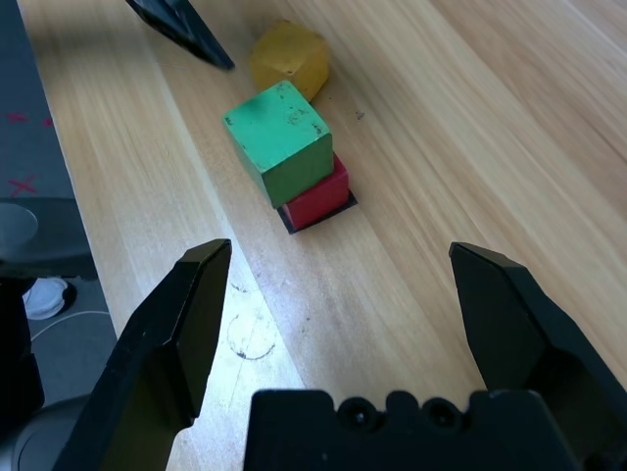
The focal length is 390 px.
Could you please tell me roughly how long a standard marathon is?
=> About 42.2 kilometres.
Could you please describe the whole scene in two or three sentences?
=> A black gripper with two open fingers is held over a light wooden tabletop. In front of it, a green block rests on top of a red block, with a yellow block just behind them. To the left, past the table's edge, there is a dark grey area with some red marks and a white object.
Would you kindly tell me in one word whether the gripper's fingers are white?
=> Black.
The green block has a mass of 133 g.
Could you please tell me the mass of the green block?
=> The green block has a mass of 133 g.
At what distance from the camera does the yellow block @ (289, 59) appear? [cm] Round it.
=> 26 cm or so.
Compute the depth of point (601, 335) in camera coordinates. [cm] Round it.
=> 21 cm.
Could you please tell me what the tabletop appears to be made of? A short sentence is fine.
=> The tabletop appears to be made of wood.
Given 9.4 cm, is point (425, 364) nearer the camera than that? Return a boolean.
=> False
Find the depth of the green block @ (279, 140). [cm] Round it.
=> About 19 cm from the camera.
